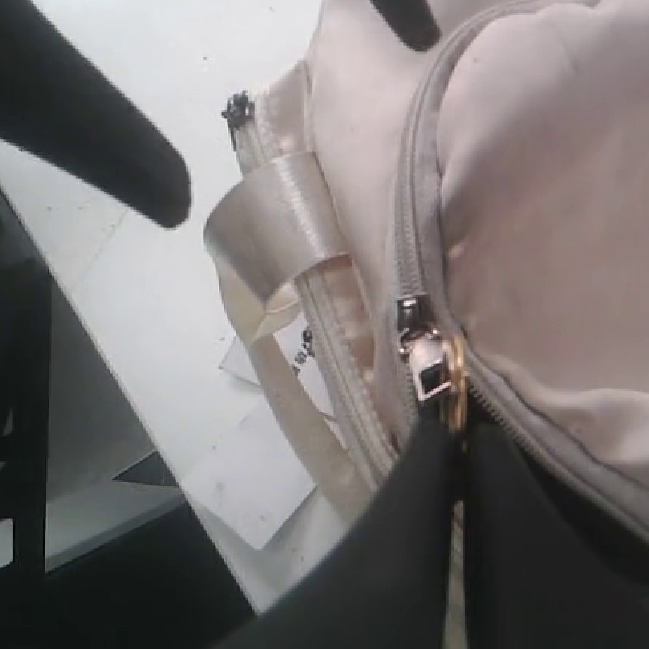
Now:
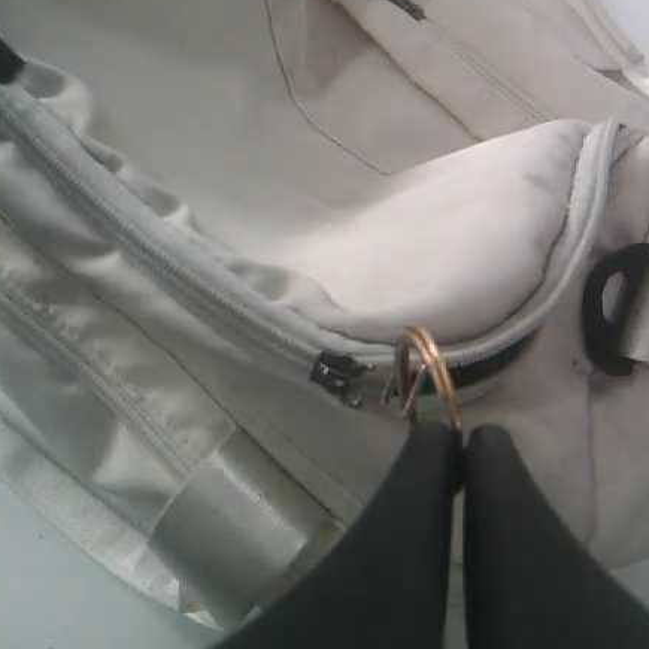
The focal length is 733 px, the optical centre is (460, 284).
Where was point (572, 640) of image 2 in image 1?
on the gripper
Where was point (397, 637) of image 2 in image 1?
on the gripper
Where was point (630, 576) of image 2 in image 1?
out of view
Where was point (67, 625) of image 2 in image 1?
out of view
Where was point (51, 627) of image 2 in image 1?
out of view
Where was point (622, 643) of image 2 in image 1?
on the gripper
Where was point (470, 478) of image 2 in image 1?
on the gripper
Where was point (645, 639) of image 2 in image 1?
on the gripper
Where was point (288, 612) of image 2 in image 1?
on the gripper
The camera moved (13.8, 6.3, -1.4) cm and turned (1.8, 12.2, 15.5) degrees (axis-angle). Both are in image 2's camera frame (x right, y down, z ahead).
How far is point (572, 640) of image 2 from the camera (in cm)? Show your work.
Same point in image 1: it moves with the camera, so can't triangulate
Estimated depth ≈ 6.4 cm
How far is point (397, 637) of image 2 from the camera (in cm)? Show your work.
Same point in image 1: it moves with the camera, so can't triangulate
Estimated depth ≈ 6.3 cm
